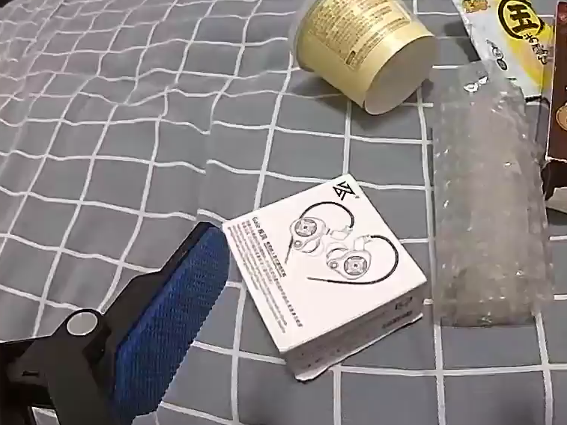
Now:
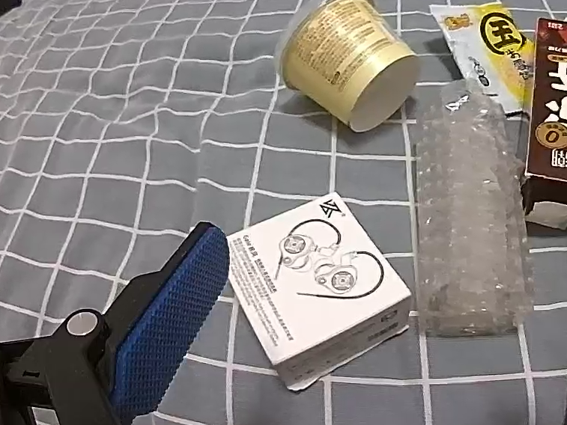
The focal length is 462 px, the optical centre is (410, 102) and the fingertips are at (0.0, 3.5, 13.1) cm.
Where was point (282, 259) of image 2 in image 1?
[293, 242]
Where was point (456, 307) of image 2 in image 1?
[474, 294]
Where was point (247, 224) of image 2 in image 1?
[257, 205]
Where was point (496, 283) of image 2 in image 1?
[516, 270]
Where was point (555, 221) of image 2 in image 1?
out of view
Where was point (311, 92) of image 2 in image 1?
[325, 73]
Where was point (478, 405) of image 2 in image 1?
[489, 399]
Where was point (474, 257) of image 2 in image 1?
[495, 241]
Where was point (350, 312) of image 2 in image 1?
[363, 298]
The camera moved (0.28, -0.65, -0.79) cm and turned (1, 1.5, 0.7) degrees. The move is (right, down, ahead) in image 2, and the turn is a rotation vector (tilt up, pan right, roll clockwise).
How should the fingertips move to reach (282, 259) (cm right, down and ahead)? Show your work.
Match in image 1: (293, 242)
Lens distortion: too large to triangulate
Depth by eye ≈ 19.7 cm
Right of the camera ≈ -5.9 cm
Down from the camera ≈ 7.2 cm
Offset = (right, down, depth) - fingertips = (-5.9, 7.2, 19.7) - (0.0, 3.5, 13.1) = (-5.9, 3.7, 6.6) cm
If I closed now, would that point be between the fingertips? no
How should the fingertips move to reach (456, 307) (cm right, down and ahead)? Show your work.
Match in image 1: (474, 294)
Lens distortion: too large to triangulate
Depth by eye ≈ 19.6 cm
Right of the camera ≈ 2.1 cm
Down from the camera ≈ 9.4 cm
Offset = (right, down, depth) - fingertips = (2.1, 9.4, 19.6) - (0.0, 3.5, 13.1) = (2.1, 5.9, 6.5) cm
If I closed now, would that point be between the fingertips? no
